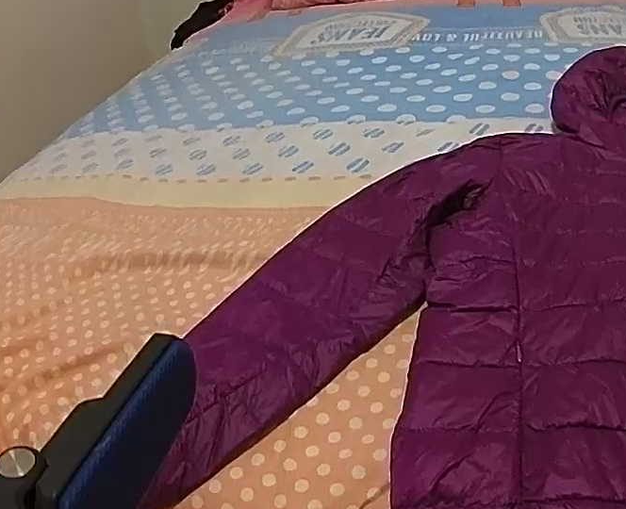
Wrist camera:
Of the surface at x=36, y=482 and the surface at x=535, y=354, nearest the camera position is the surface at x=36, y=482.
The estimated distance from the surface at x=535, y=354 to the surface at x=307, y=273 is 23.2 cm.
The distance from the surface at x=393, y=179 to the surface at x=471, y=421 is 34.6 cm.
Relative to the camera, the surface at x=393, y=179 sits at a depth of 65.8 cm.
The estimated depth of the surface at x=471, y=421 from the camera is 37.7 cm.
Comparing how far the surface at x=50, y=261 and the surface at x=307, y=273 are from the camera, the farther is the surface at x=50, y=261.
